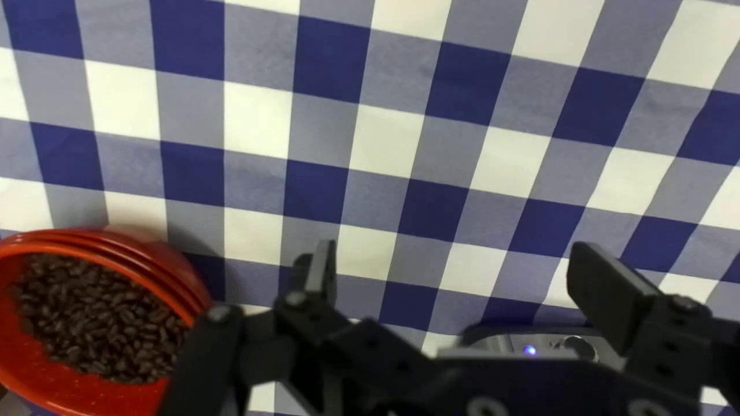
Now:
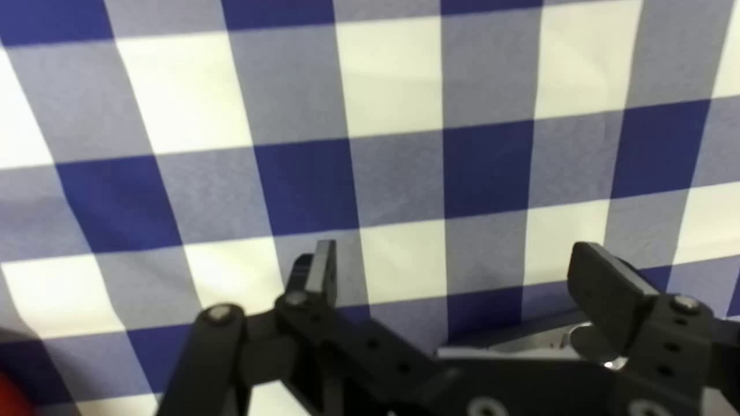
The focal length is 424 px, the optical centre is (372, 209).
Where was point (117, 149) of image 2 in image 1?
[327, 165]
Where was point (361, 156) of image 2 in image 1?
[469, 208]
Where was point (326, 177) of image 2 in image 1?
[443, 214]
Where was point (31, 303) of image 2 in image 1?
[230, 237]
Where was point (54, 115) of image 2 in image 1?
[301, 137]
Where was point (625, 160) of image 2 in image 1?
[627, 253]
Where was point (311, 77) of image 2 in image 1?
[459, 157]
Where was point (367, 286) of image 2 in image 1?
[439, 284]
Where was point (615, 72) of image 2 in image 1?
[639, 202]
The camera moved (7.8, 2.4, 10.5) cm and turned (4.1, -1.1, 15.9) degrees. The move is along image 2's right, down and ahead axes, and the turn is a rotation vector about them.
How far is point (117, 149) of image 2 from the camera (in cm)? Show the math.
Match in image 1: (327, 165)
Lens distortion: small
Corrected for the turn = (327, 165) rotated by (-4.1, 1.1, -15.9) degrees = (329, 208)
Disparity in x = 329 - 117 = 212 px
Pixels from centre = 329 - 372 = -43 px
Depth = (focal length · move right - pixels from centre · move ahead) / disparity = (424 · 7.8 - (-43) · 10.5) / 212 = (3307.2 - (-451.5)) / 212 = 3758.7 / 212 = 17.7 cm
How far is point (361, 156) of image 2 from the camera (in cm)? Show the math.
Match in image 1: (469, 208)
Lens distortion: small
Corrected for the turn = (469, 208) rotated by (-4.1, 1.1, -15.9) degrees = (478, 210)
Disparity in x = 478 - 361 = 117 px
Pixels from centre = 478 - 372 = 106 px
Depth = (focal length · move right - pixels from centre · move ahead) / disparity = (424 · 7.8 - 106 · 10.5) / 117 = (3307.2 - 1113) / 117 = 2194.2 / 117 = 18.8 cm
